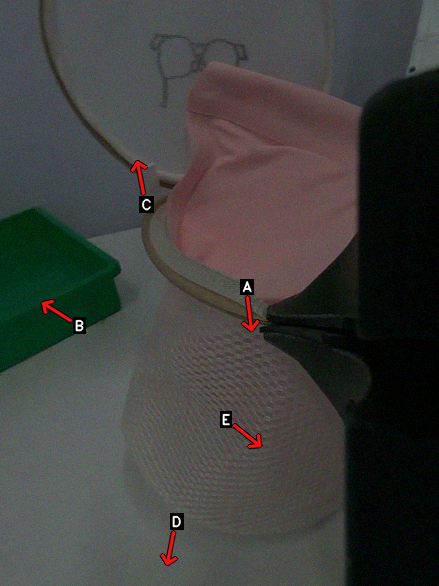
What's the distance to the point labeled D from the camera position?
Close to 0.250 m.
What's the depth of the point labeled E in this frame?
Estimated at 0.175 m.
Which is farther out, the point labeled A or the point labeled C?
The point labeled C is further.
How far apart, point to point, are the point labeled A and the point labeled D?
They're about 0.186 m apart.
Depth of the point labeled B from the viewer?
Roughly 0.438 m.
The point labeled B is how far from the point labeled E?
Somewhere around 0.336 m.
